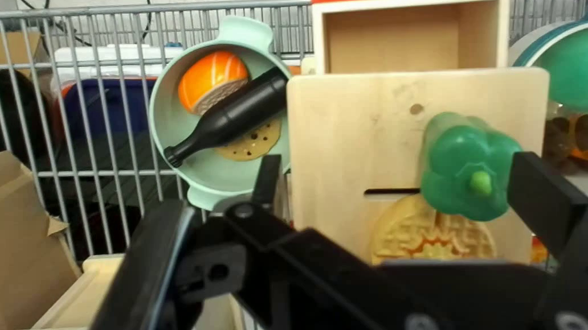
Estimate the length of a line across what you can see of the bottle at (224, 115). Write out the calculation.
Real size ≈ 3.1 cm
Edges: (216, 103), (238, 137)
Apparent size = √((238 - 216)² + (137 - 103)²) = 40 px
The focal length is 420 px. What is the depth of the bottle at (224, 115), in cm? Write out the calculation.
Distance = focal length · real size / apparent size = 420 · 3.1 / 40 = 32.5 cm
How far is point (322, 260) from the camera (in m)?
0.086
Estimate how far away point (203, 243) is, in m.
0.110
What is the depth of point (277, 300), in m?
0.097
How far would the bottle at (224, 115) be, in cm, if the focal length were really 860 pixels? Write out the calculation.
Distance = focal length · real size / apparent size = 860 · 3.1 / 40 = 66.7 cm
